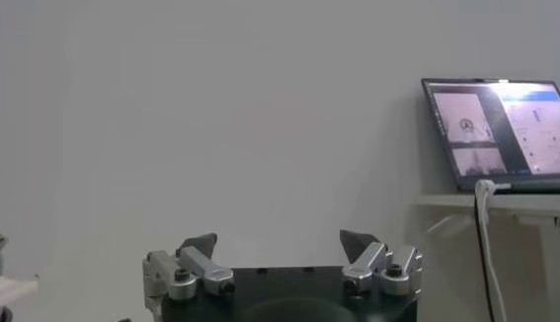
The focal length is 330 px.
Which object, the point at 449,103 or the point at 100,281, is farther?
the point at 449,103

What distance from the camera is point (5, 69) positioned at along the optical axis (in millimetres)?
543

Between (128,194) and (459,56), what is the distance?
0.726m

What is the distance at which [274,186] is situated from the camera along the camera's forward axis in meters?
0.604

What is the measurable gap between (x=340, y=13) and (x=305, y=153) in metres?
0.293

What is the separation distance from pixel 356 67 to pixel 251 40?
8.41 inches

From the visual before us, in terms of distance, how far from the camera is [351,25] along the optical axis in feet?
2.175

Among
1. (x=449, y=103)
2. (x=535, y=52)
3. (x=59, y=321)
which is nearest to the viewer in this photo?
(x=59, y=321)

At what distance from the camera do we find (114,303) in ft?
1.781

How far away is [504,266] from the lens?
22.64 inches

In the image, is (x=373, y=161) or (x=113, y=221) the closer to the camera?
(x=113, y=221)

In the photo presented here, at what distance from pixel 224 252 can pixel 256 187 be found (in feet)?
0.430

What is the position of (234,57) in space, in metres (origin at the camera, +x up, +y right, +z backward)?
(0.193, -0.085, -0.610)

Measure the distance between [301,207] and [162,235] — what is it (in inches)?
10.07

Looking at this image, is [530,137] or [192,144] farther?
[530,137]

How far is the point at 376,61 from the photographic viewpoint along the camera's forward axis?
0.668 m

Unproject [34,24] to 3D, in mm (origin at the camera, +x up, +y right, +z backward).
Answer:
(239, -429, -555)

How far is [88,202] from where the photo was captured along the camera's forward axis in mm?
547

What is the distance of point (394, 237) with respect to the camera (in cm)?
64.0

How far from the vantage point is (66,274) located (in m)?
0.531

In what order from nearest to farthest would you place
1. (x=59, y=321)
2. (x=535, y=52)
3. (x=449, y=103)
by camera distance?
(x=59, y=321), (x=449, y=103), (x=535, y=52)

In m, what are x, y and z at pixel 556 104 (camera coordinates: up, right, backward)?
(0.122, 0.597, -0.716)

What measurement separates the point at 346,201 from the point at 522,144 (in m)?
0.374
